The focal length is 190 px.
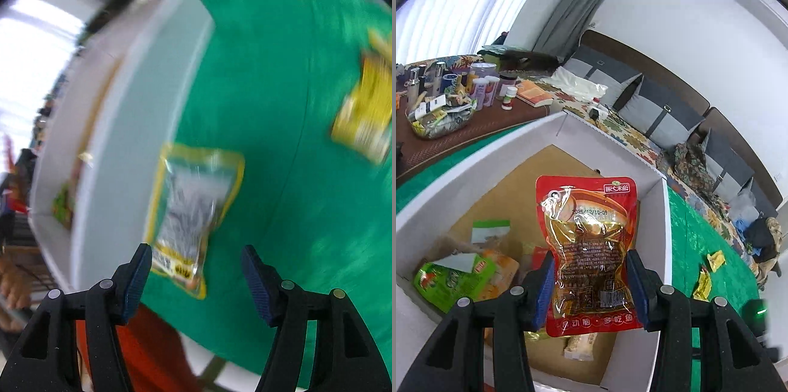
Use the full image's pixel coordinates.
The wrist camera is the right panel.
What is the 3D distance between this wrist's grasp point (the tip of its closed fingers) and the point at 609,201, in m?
0.041

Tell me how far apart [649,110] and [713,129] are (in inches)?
23.35

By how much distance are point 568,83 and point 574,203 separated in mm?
1368

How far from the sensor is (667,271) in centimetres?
23.9

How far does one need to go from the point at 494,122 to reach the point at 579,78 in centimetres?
91.2

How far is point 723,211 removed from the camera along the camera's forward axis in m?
1.163

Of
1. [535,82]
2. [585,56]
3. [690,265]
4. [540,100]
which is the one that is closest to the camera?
[690,265]

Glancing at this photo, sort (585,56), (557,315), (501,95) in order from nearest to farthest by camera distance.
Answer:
(557,315) → (501,95) → (585,56)

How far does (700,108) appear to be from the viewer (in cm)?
123.5

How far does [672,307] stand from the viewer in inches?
2.38

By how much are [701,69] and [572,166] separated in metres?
1.566

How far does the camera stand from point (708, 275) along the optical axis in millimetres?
432

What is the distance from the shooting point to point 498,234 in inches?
9.68

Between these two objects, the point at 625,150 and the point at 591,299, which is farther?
the point at 625,150

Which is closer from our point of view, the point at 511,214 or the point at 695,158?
the point at 511,214

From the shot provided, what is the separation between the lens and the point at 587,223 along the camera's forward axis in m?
0.124

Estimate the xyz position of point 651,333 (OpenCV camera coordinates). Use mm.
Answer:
(73, 166, 172)

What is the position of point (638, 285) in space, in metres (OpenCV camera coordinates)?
(0.022, 0.043, 0.080)

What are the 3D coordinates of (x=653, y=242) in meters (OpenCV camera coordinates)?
(0.112, 0.082, 0.315)

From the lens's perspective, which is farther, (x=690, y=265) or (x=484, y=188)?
(x=690, y=265)

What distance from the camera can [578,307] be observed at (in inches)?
4.19

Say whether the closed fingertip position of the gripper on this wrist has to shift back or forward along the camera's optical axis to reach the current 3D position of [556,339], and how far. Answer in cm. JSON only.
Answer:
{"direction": "forward", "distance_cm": 5.7}

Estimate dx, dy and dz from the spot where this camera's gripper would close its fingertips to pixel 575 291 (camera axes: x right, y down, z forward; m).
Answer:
(-0.010, 0.020, -0.017)

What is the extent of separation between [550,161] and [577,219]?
0.333 meters

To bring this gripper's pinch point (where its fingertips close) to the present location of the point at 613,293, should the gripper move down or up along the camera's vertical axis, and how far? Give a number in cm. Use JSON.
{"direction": "down", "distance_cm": 2.3}

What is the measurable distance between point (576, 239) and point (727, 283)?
0.674 meters

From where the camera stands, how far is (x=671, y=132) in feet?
4.054
